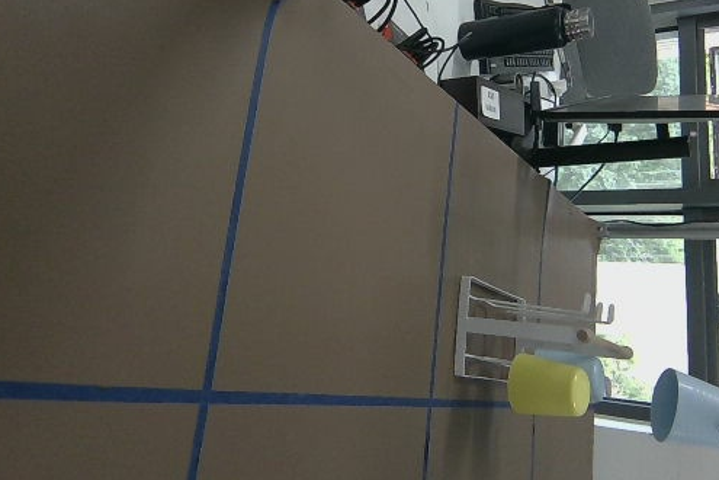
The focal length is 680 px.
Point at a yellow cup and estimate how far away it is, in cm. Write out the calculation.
Pixel: (545, 386)
Edges: (509, 384), (588, 384)
Apparent size = 588 − 509 = 79 px
True size ≈ 9.7 cm
Distance from the camera = focal length × true size / apparent size = 680 × 9.7 / 79 = 83.5 cm
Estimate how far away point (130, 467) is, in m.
0.459
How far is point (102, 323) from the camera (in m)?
0.448
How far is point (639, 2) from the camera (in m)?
2.163
